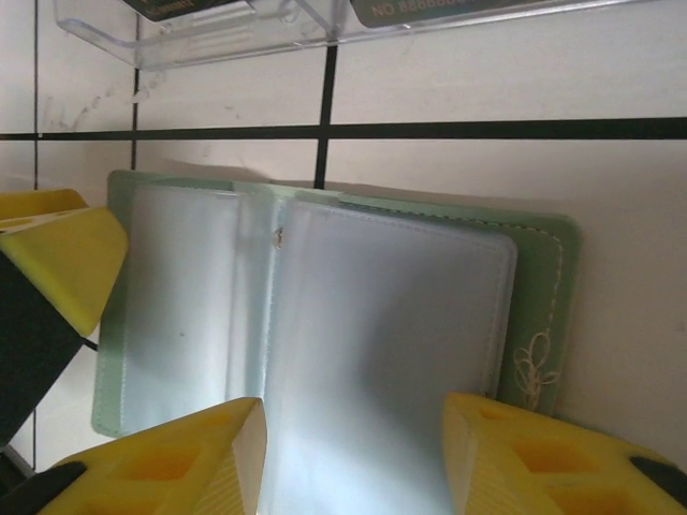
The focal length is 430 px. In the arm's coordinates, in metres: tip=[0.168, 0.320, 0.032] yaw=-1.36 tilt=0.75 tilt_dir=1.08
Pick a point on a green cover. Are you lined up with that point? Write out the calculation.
Green cover: at (547, 238)
Going straight down, the gripper lands at: (388, 398)
Offset right in the image ≈ 0.036 m
Offset up in the image ≈ 0.038 m
Image right, in the arm's axes = (cos(yaw), sin(yaw)) = (cos(-1.36), sin(-1.36)) = (0.209, -0.978)
Image up, in the arm's axes = (-sin(yaw), cos(yaw)) = (0.978, 0.209)
Move = offset right * image right + offset up * image up = 0.036 * (0.209, -0.978) + 0.038 * (0.978, 0.209) = (0.045, -0.027) m
Target = tip + move = (0.168, 0.320) + (0.045, -0.027) = (0.213, 0.293) m
Length of the move = sqrt(0.045^2 + (-0.027)^2) = 0.052 m
Lined up (within 0.02 m)? 0.052 >= 0.02, so no
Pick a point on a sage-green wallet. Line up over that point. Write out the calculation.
Sage-green wallet: at (341, 308)
Going straight down, the gripper lands at: (388, 398)
Offset right in the image ≈ -0.013 m
Offset up in the image ≈ 0.022 m
Image right, in the arm's axes = (cos(yaw), sin(yaw)) = (cos(-1.36), sin(-1.36)) = (0.209, -0.978)
Image up, in the arm's axes = (-sin(yaw), cos(yaw)) = (0.978, 0.209)
Move = offset right * image right + offset up * image up = -0.013 * (0.209, -0.978) + 0.022 * (0.978, 0.209) = (0.019, 0.017) m
Target = tip + move = (0.168, 0.320) + (0.019, 0.017) = (0.187, 0.337) m
Length of the move = sqrt(0.019^2 + 0.017^2) = 0.025 m
Lined up already (within 0.02 m)? 0.025 >= 0.02, so no
